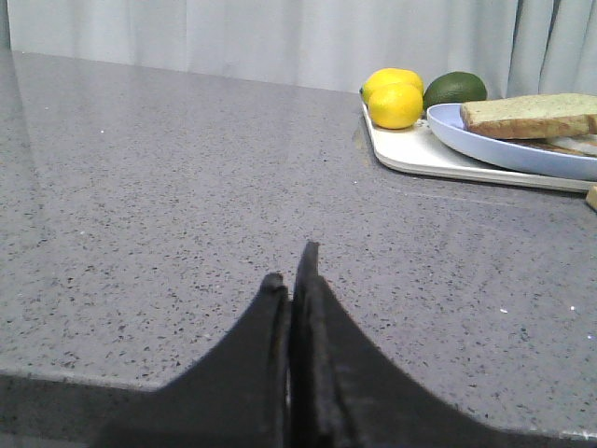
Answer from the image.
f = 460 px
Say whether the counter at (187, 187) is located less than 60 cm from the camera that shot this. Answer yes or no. Yes.
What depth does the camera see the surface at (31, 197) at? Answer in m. 0.322 m.
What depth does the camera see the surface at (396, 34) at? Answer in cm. 73.2 cm.
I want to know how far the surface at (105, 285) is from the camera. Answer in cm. 24.3 cm.
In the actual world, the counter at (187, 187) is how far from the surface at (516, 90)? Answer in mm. 620 mm.
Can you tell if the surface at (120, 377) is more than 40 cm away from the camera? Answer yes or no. No.
